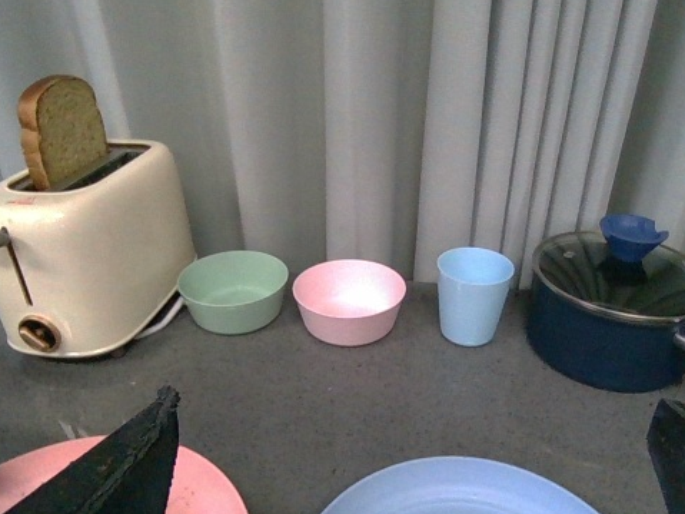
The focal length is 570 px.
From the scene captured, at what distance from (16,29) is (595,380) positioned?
2.303 feet

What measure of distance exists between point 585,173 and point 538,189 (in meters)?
0.049

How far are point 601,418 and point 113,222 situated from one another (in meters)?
0.470

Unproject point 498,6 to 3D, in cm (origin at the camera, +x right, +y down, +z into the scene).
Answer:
(14.2, -22.7, 52.3)

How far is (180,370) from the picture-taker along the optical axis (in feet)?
1.794

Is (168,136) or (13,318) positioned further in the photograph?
(168,136)

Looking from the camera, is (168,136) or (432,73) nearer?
(432,73)

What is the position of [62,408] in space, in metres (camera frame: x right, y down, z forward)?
(-0.248, 0.134, 0.503)

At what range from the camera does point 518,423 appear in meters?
0.476

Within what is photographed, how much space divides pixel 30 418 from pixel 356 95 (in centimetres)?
42.7

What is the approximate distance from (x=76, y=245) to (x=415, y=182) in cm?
36.3

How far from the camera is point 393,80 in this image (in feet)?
1.938

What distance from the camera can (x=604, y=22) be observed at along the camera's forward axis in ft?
1.675

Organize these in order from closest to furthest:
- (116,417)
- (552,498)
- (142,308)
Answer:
(552,498) < (116,417) < (142,308)

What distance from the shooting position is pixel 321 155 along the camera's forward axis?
2.184ft

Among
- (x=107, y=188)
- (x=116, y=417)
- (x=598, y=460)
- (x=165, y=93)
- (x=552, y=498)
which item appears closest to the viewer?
(x=552, y=498)

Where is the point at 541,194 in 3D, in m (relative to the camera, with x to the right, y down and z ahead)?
(0.211, -0.067, 0.601)

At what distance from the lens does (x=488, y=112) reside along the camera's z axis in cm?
57.1

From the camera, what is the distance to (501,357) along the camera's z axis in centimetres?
55.5

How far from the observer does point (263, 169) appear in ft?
2.146

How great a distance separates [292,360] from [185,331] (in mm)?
127

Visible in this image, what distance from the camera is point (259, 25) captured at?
1.918 feet
